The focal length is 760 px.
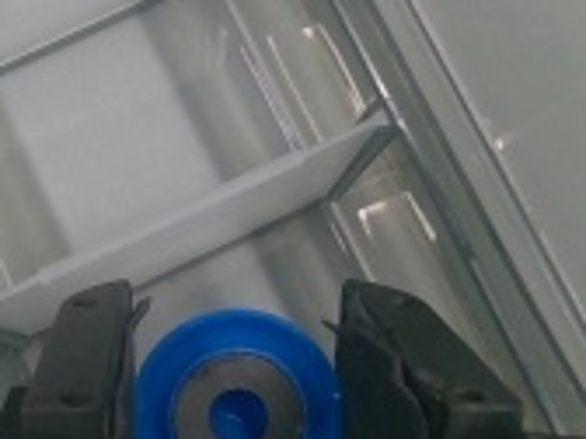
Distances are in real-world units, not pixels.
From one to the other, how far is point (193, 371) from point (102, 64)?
7.6 cm

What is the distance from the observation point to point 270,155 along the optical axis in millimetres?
144

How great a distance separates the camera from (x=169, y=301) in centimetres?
13.6

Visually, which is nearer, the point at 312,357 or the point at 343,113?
the point at 312,357

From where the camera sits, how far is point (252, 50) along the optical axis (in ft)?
0.484

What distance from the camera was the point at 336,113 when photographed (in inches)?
5.82

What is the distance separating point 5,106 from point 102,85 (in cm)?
1.9

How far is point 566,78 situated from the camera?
15.2 centimetres

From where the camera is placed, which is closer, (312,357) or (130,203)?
(312,357)

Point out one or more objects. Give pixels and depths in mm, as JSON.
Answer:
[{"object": "blue round disc", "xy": [287, 357], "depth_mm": 90}, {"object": "box dividers", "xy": [165, 235], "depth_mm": 96}]

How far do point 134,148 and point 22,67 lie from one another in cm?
2.6

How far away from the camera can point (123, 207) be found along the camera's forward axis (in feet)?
0.453

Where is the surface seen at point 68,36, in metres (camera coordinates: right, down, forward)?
(-0.043, -0.035, 0.142)

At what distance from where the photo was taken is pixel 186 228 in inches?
4.07

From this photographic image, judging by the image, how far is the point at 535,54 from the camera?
15.2 cm

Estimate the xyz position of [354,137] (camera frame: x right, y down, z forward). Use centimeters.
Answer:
(0.7, -1.1, 10.3)

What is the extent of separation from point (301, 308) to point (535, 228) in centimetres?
4.4
